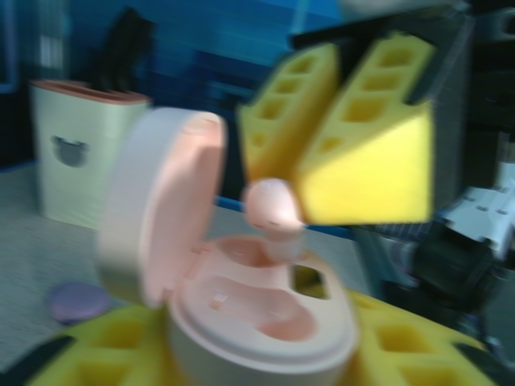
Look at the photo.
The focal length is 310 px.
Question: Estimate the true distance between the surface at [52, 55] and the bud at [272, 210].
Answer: around 0.792 meters

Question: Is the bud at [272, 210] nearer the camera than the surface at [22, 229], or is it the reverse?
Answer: the bud at [272, 210]

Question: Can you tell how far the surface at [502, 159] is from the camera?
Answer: around 0.116 meters

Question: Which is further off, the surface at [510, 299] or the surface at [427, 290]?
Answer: the surface at [510, 299]

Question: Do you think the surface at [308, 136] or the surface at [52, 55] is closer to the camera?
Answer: the surface at [308, 136]

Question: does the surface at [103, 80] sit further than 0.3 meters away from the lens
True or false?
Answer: true

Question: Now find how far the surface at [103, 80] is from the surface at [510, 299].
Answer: around 0.771 meters

